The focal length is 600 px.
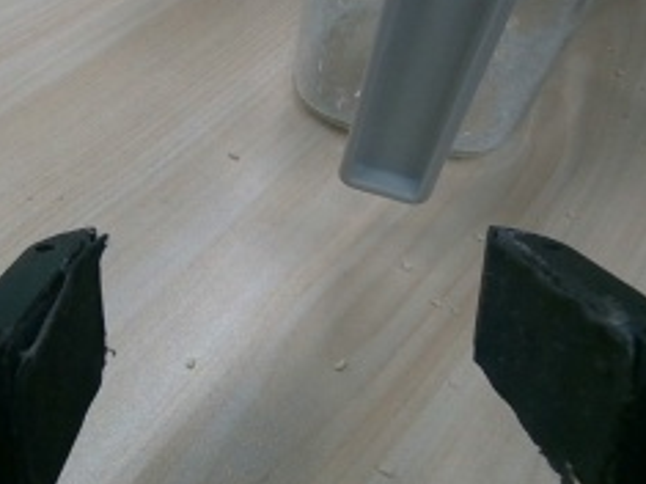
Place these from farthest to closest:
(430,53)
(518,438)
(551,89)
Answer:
(551,89) → (518,438) → (430,53)

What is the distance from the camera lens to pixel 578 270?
0.084 meters

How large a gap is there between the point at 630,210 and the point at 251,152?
0.111 meters

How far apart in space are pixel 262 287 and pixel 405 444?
49 mm

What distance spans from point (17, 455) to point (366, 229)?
116 mm

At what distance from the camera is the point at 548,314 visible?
8.3 cm

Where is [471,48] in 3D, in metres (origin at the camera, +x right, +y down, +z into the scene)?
(0.027, -0.036, 0.115)

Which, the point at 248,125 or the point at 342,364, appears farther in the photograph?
the point at 248,125

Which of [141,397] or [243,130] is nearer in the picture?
[141,397]

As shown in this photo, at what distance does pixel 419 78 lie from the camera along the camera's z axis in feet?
0.397

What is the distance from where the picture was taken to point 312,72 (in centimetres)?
17.4

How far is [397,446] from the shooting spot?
0.134 meters

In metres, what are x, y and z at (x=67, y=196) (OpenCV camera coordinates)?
(-0.070, -0.012, 0.155)

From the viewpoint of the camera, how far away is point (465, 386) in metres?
0.145

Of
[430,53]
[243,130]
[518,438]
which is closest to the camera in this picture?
[430,53]

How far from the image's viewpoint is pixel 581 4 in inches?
5.84

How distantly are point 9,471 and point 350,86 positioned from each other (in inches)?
5.23

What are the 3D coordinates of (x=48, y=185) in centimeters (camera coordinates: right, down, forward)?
(-7.6, -1.6, 15.6)

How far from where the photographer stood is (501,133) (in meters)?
0.181

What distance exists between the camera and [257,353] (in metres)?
0.140

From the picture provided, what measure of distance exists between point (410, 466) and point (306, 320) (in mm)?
40

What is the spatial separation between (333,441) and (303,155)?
0.083 meters

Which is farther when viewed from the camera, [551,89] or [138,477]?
[551,89]
